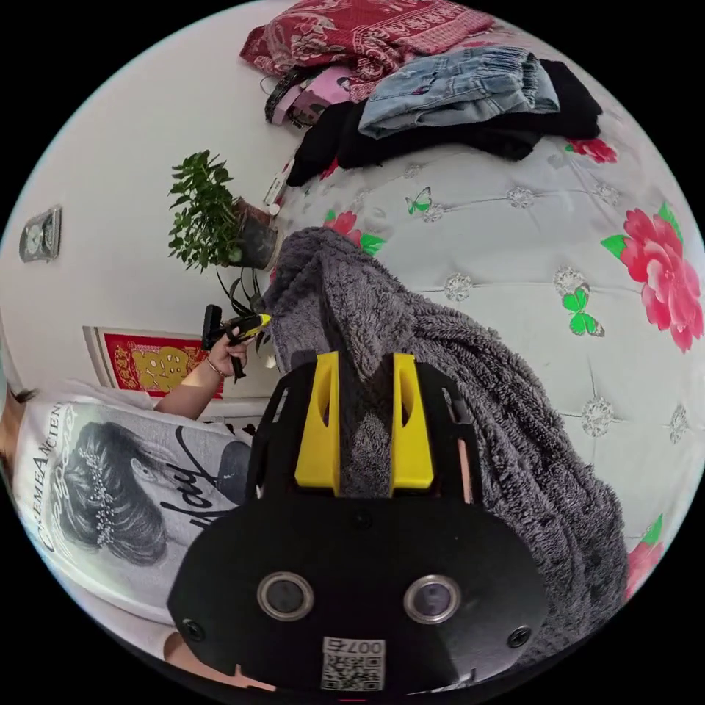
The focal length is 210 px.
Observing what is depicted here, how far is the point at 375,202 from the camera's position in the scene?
1.142 ft

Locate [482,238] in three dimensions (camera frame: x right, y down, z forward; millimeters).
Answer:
(160, -154, 202)

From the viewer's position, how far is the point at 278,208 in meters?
0.88

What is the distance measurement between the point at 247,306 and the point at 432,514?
140.9cm

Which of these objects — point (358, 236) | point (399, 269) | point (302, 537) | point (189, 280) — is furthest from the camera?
point (189, 280)

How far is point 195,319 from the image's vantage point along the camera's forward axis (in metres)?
1.12

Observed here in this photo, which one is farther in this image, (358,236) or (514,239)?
(358,236)

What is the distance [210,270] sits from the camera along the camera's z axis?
0.99 metres

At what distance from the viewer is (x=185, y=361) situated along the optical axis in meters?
1.32

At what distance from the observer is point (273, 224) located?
2.952 ft

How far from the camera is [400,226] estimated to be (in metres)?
0.30

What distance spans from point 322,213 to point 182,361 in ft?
5.12

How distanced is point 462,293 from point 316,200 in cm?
62.1

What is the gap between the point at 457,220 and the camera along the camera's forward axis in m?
0.23

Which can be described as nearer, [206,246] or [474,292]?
[474,292]

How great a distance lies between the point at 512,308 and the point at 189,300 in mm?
1505

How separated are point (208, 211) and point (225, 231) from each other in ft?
0.55

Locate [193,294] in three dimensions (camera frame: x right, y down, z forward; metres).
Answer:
(-1.000, -0.411, 1.014)

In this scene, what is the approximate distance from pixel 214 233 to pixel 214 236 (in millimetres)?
29

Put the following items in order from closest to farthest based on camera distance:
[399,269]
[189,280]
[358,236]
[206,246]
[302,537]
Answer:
[302,537] → [399,269] → [358,236] → [206,246] → [189,280]

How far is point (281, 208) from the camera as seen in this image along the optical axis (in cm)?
86.6

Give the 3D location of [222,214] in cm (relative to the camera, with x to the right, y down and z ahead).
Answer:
(-48.4, -54.0, 55.1)
